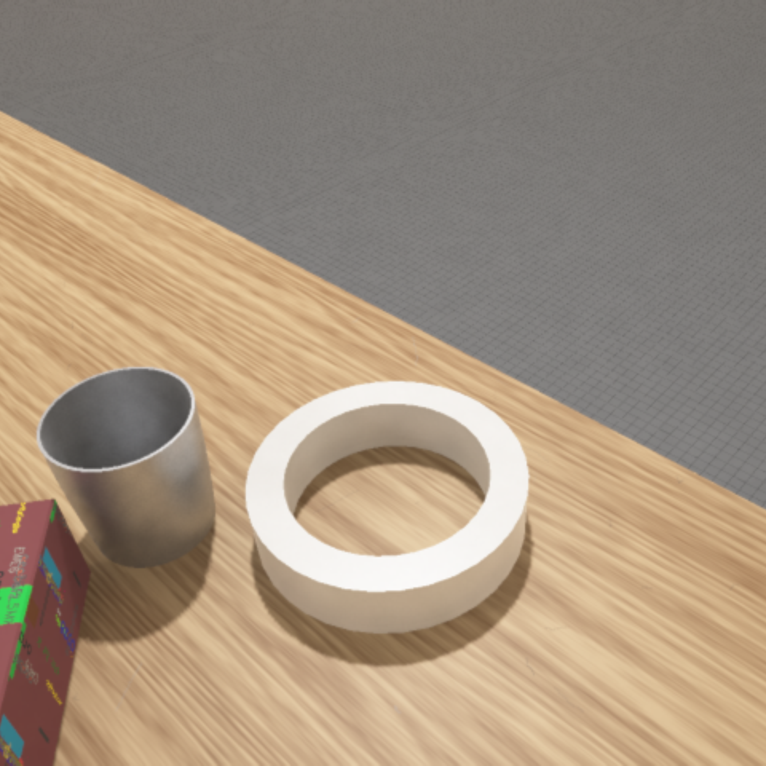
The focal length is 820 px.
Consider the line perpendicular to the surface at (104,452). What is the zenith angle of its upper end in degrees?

approx. 86°

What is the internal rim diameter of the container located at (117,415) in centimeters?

approx. 5.1 centimetres

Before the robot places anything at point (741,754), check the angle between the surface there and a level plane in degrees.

approx. 0°

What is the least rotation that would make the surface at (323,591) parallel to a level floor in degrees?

approx. 89°

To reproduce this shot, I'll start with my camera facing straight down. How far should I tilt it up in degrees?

approx. 50°

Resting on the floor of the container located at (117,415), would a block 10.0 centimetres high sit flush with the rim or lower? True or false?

false

